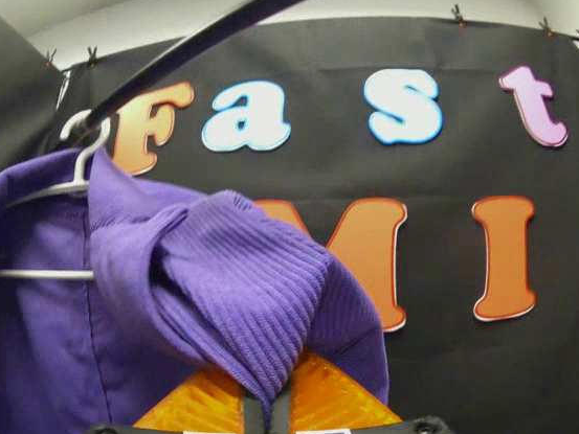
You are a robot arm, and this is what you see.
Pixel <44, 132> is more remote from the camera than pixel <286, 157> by seventeen centimetres.
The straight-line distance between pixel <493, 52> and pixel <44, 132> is one hundred sixty-three centimetres.
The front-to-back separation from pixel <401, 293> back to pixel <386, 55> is nineteen centimetres.
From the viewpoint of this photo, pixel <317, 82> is eighty-seven centimetres away.
